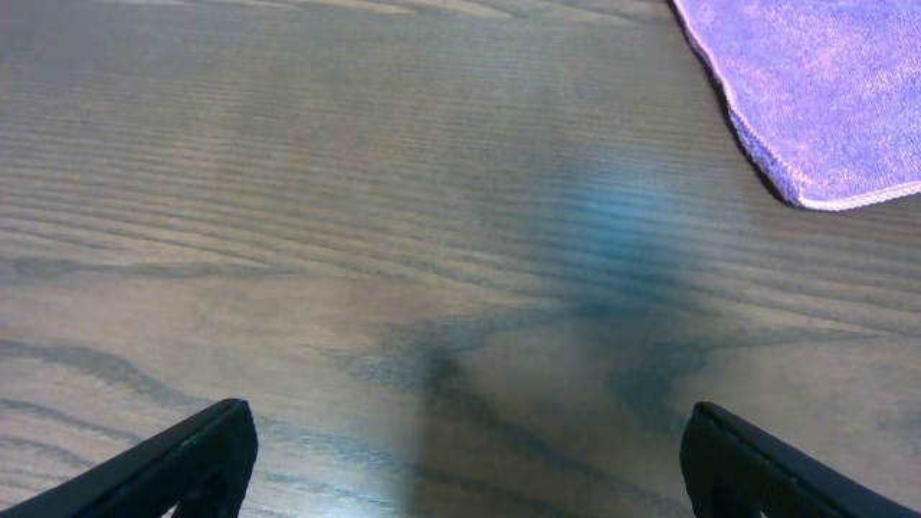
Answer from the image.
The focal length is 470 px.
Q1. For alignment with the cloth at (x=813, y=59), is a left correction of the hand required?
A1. no

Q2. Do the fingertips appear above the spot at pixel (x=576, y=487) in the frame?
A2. yes

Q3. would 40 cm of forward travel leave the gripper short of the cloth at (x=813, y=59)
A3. no

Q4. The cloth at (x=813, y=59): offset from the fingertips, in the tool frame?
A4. right by 18.8 cm, up by 6.0 cm and forward by 20.1 cm

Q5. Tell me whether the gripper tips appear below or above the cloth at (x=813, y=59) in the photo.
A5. below

